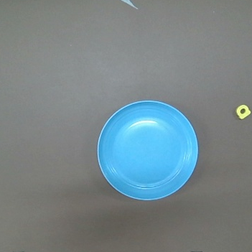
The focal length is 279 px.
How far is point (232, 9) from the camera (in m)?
0.54
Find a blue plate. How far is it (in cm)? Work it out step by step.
Position in the image: (147, 150)
Edges: (97, 150), (198, 150)
Span in pixels = 198 - 97 = 101 px
True span: about 20.0 cm
Depth = focal length * true span / span in pixels = 279 * 20.0 / 101 = 55.2 cm
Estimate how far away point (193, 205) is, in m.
0.59
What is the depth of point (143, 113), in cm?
55.2
